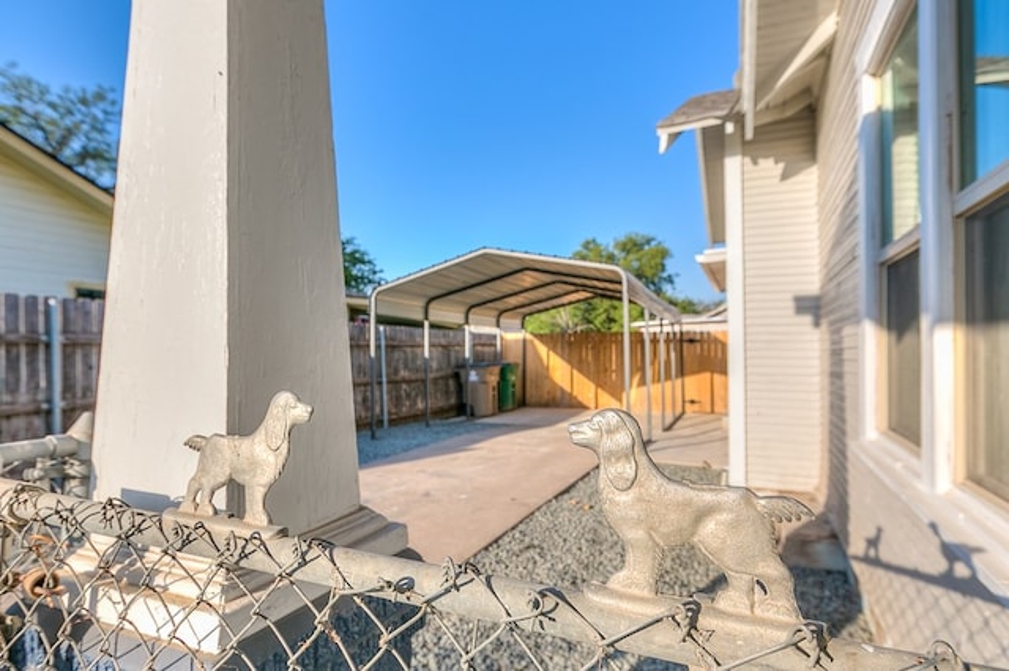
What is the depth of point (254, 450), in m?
0.935
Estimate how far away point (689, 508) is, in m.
0.666
